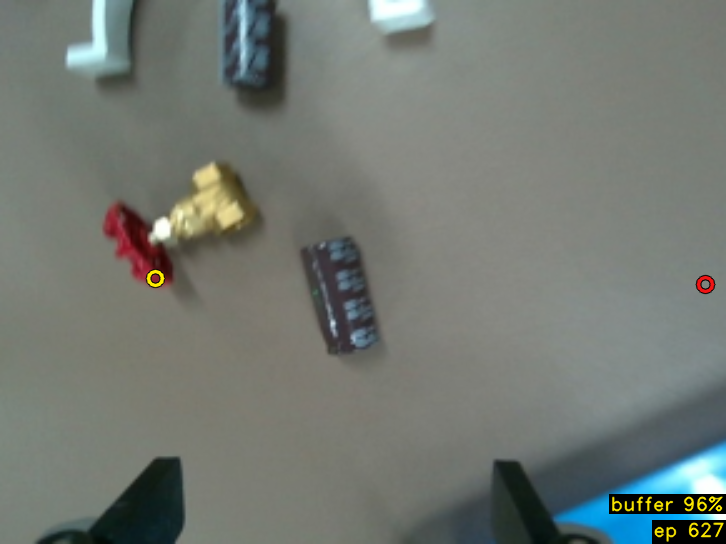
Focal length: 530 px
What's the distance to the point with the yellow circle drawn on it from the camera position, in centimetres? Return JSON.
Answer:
{"result_cm": 28.7}
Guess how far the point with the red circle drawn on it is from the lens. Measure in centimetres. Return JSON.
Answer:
{"result_cm": 27.4}
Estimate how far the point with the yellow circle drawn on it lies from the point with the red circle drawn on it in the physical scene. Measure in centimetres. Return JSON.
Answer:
{"result_cm": 29.5}
